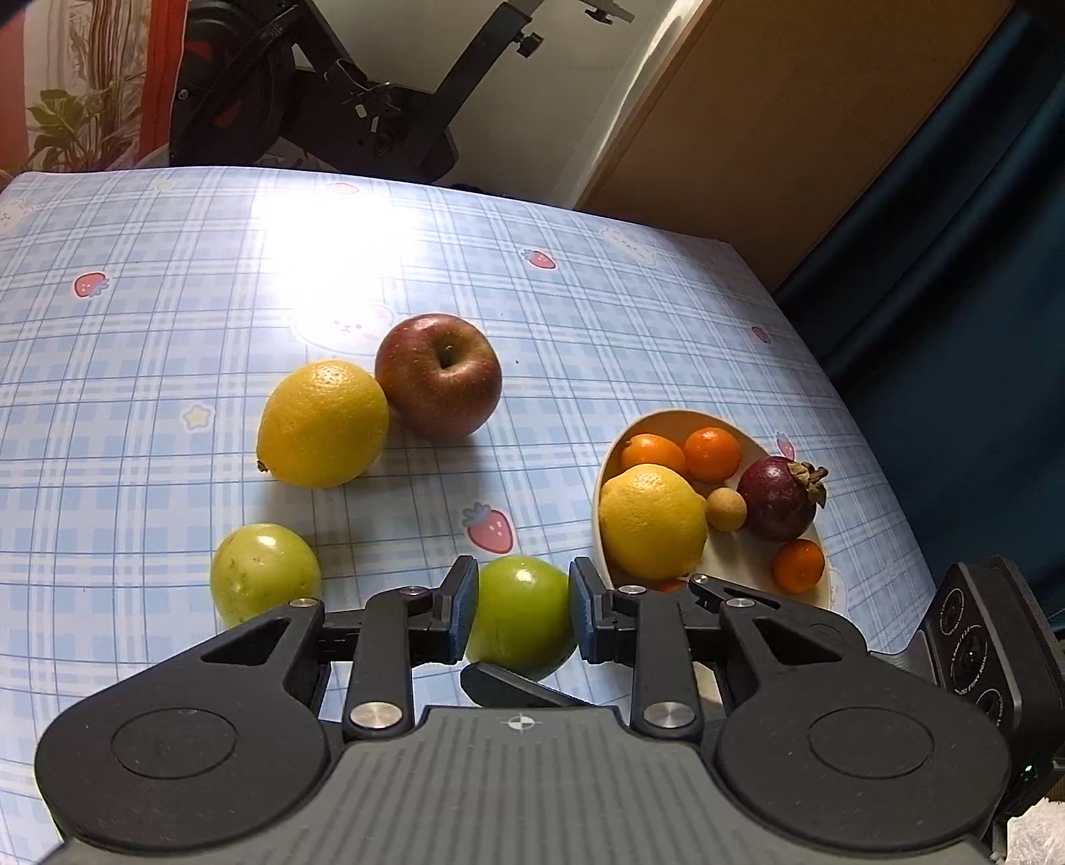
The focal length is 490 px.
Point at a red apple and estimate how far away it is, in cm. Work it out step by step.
Location: (438, 370)
Endpoints: (403, 321), (477, 427)
Apparent span = √((477 − 403)² + (427 − 321)²) = 129 px
True span ≈ 6.2 cm
Distance = focal length × true span / apparent span = 490 × 6.2 / 129 = 23.6 cm
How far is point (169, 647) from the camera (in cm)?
15.3
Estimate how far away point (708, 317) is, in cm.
45.7
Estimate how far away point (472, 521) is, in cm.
24.5
